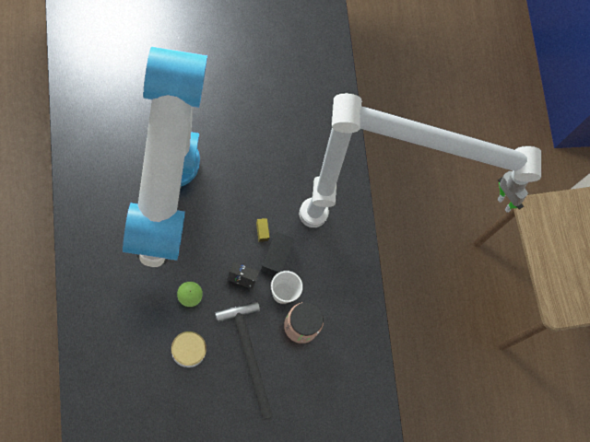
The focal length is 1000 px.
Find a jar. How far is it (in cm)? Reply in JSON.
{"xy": [303, 322], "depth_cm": 243.1}
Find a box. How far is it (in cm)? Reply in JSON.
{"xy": [242, 275], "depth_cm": 245.7}
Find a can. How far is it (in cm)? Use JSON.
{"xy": [188, 349], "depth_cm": 244.0}
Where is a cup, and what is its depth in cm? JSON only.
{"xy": [286, 286], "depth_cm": 255.1}
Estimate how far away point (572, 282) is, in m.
3.10
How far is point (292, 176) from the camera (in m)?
2.65
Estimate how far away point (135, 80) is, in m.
2.66
